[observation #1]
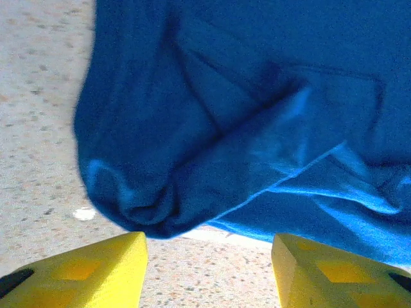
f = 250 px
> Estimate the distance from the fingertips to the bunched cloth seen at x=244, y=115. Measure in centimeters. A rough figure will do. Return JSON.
{"answer_cm": 10}
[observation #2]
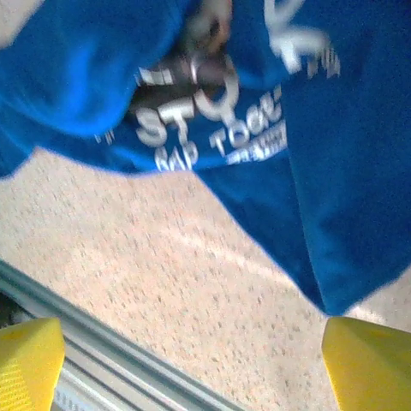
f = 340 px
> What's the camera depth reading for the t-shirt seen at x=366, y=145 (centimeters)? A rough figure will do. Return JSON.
{"answer_cm": 16}
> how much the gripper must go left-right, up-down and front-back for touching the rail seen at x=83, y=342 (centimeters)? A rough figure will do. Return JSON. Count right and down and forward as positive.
{"right_cm": -12, "down_cm": 24, "forward_cm": 21}
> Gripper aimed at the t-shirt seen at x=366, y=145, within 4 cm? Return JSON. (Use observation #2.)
{"answer": false}
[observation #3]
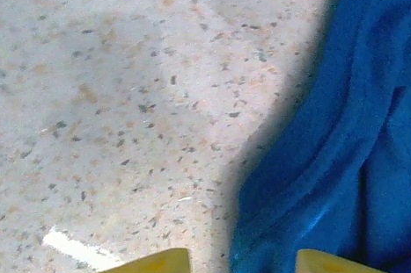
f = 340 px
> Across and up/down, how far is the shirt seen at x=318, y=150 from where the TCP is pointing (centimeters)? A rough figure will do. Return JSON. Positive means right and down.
{"right_cm": 3, "down_cm": 0}
